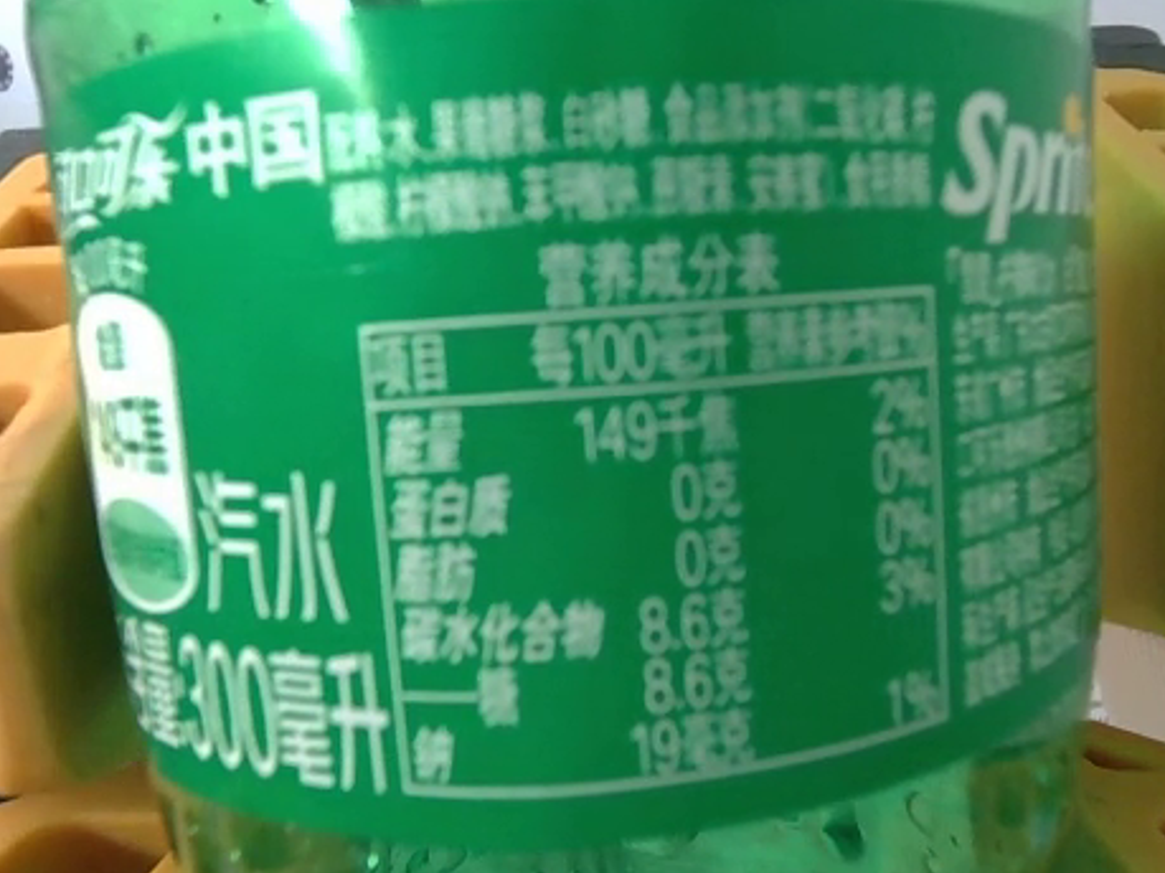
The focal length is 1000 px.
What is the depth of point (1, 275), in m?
0.071
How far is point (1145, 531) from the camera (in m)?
0.087
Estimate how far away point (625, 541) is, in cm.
4.9
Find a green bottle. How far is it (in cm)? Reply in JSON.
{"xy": [572, 173], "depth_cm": 4.8}
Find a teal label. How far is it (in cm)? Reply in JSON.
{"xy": [590, 371], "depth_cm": 4.8}
